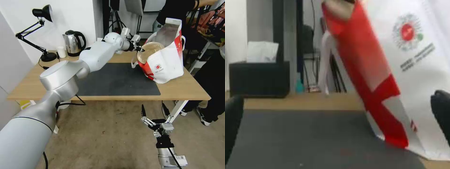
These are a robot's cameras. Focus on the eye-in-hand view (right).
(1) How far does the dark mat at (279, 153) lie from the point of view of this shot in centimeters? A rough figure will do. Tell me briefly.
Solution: Somewhere near 42 cm.
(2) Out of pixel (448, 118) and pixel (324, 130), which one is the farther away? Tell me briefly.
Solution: Pixel (324, 130).
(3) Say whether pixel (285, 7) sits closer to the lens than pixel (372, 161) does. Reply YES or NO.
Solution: NO.
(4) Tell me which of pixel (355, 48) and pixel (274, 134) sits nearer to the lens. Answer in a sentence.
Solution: Pixel (355, 48) is in front.
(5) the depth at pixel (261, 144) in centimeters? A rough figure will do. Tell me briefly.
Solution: About 45 cm.
